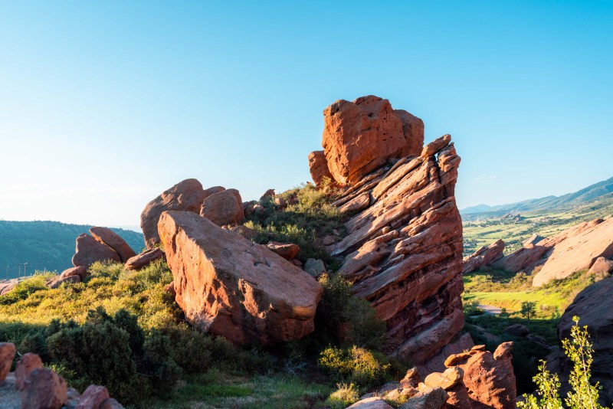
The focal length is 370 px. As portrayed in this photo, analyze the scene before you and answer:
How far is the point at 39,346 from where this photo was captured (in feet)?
35.9

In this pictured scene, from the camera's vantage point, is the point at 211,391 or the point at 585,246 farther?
the point at 585,246

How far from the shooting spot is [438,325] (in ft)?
73.7

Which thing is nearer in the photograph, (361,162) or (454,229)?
(454,229)

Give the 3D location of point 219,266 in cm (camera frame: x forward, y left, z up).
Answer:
(1563, 371, -267)

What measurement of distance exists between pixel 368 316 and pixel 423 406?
7608 mm

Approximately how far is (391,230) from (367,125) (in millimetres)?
11102

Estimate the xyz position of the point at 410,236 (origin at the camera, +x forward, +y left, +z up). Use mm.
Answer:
(22750, -6449, -1975)

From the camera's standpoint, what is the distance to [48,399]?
20.2 feet

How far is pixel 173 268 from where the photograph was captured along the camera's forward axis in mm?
18719

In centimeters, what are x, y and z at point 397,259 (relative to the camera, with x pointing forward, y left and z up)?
(2148, -533, -321)

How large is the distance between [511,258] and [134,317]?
76.8 meters

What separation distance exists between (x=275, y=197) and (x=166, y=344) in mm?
24527

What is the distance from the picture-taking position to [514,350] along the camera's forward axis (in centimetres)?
2750

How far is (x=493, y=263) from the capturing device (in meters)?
76.1

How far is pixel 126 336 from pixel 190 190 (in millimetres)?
22188

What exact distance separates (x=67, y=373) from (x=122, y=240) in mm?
23170

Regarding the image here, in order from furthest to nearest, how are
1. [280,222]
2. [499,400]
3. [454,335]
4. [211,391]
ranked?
[280,222]
[454,335]
[499,400]
[211,391]

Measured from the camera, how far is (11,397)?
6.50 m

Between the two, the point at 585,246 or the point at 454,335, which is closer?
the point at 454,335

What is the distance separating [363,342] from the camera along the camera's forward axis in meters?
17.5

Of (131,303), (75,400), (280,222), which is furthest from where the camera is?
(280,222)

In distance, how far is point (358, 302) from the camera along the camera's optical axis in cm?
1833
